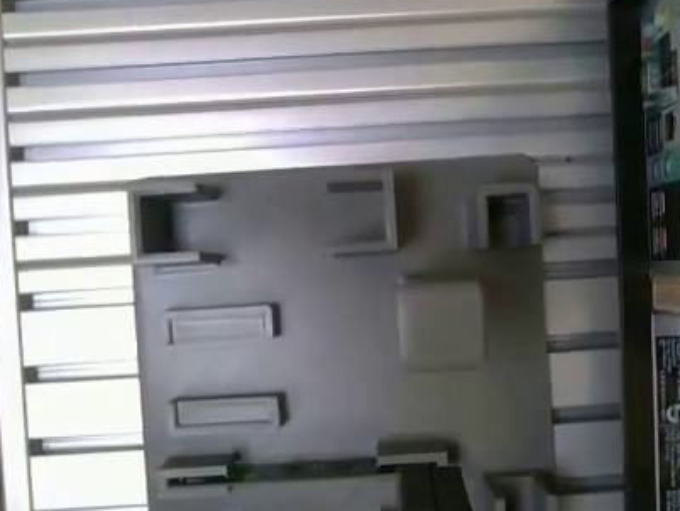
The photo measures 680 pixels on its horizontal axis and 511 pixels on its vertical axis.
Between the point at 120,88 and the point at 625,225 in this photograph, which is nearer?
the point at 625,225

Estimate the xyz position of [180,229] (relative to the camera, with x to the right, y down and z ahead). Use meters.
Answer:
(-0.084, -0.014, 0.359)

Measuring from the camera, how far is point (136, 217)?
32.2 cm

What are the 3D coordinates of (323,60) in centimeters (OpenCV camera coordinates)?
(-0.8, -10.5, 36.5)

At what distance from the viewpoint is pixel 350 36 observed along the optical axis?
364mm

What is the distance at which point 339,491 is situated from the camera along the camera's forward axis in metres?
0.346

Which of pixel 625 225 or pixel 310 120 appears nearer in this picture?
pixel 625 225

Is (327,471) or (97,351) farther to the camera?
(97,351)

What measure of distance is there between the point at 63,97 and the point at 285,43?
0.124 metres

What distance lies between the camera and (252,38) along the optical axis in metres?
0.368

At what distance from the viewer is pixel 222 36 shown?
1.210 ft

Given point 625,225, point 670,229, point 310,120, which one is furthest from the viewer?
point 310,120

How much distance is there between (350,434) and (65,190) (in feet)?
0.667

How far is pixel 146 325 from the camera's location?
1.171 feet

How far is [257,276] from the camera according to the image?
353 mm

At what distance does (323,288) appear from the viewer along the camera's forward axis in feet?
1.151

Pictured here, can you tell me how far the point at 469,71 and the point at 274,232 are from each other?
5.34 inches

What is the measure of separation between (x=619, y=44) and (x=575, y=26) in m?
0.030

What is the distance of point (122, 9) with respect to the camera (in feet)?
1.225

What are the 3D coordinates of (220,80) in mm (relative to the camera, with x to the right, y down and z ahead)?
(-64, -94, 368)

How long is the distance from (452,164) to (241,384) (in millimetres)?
161

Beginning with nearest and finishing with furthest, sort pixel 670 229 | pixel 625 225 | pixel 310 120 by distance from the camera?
pixel 670 229 → pixel 625 225 → pixel 310 120

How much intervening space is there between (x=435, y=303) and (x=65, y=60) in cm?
27.1
